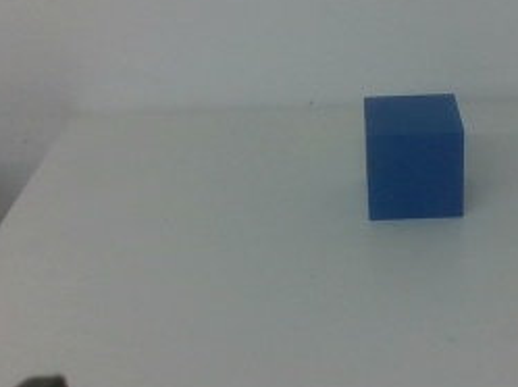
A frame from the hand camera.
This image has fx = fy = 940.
Operator: I'm about to grab the blue cube at (415, 123). How wide is it?
(A) 4.9 centimeters
(B) 0.5 centimeters
(C) 2.3 centimeters
(D) 1.1 centimeters
Robot: (A)
